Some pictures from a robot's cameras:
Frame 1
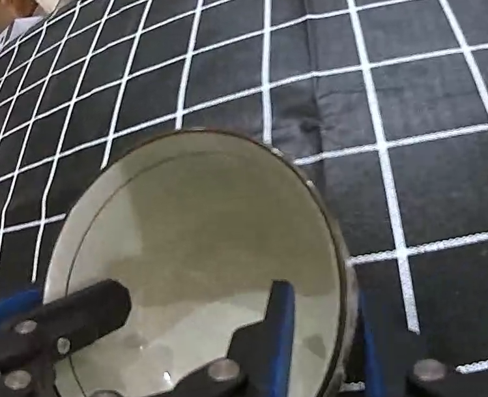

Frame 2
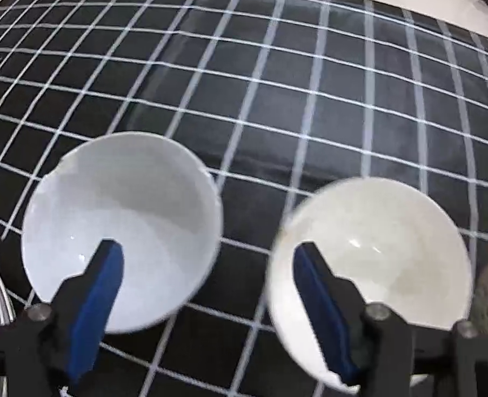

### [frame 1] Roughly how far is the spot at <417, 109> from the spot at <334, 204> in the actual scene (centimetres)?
The Euclidean distance from the spot at <417, 109> to the spot at <334, 204> measures 5.8 cm.

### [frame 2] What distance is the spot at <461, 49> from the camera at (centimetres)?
The estimated depth of the spot at <461, 49> from the camera is 28.5 cm.

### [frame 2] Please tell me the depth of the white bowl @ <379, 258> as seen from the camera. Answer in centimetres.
Relative to the camera, the white bowl @ <379, 258> sits at a depth of 18.4 cm.

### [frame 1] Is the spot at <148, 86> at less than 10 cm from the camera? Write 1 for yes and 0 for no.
0

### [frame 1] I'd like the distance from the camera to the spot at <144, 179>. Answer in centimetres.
The range from the camera to the spot at <144, 179> is 13.9 cm.

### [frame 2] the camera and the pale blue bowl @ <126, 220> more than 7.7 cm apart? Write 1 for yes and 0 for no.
1

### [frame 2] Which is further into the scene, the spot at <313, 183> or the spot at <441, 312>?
Measured from the camera, the farther of the spot at <313, 183> and the spot at <441, 312> is the spot at <313, 183>.

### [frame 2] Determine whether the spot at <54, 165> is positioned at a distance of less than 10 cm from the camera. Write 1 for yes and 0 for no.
0

